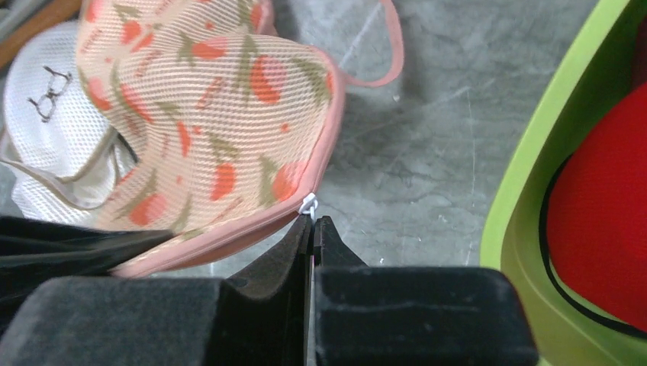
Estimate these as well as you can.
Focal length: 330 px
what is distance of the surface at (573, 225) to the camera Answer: ~16.2 cm
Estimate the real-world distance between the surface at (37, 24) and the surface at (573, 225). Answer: ~48.9 cm
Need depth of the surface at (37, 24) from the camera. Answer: ~33.5 cm
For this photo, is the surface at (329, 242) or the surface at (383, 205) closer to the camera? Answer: the surface at (329, 242)
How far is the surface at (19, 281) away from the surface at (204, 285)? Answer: ~12.3 cm
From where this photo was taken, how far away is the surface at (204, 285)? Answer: ~3.3 cm
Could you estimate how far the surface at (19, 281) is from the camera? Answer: ~11.1 cm
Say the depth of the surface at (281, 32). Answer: ~25.9 cm
